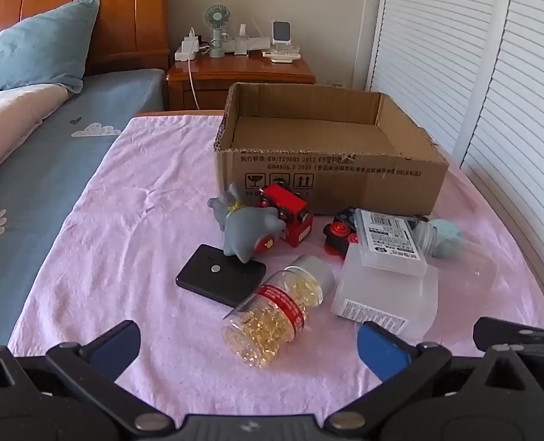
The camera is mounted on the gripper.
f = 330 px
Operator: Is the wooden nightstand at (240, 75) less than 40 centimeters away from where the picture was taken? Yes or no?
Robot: No
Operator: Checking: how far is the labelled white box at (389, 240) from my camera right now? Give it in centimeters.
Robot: Roughly 27.2 centimeters.
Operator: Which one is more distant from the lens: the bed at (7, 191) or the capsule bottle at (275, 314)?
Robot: It's the bed.
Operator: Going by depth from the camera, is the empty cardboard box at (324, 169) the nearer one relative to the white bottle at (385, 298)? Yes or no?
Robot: No
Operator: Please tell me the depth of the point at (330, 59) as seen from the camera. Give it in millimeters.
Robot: About 1352 millimeters.
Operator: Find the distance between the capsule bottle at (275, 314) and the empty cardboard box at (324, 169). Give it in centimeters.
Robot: Somewhere around 16.5 centimeters.
